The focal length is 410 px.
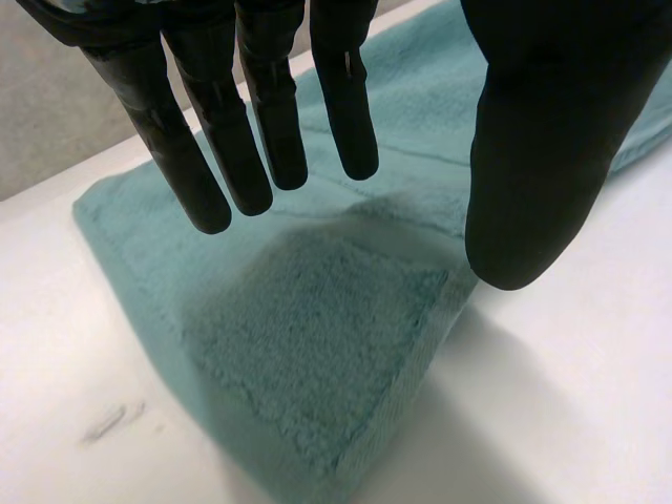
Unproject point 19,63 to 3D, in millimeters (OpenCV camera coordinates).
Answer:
(-417, -252, 537)

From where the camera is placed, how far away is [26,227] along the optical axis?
1.377 ft

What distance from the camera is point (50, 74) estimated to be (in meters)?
0.555

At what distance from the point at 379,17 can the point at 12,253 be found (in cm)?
64.7

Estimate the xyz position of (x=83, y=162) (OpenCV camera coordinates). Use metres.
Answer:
(-0.375, -0.138, 0.604)

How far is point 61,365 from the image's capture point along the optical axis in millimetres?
205

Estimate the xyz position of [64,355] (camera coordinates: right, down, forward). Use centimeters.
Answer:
(-14.1, 5.2, 21.1)

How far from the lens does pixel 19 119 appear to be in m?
0.560

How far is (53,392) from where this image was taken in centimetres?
19.1

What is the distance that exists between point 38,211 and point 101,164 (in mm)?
140

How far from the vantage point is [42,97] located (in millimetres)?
561

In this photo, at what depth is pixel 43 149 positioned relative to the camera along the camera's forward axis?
586 millimetres

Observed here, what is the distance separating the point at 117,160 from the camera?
560mm

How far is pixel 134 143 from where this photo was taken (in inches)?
23.43
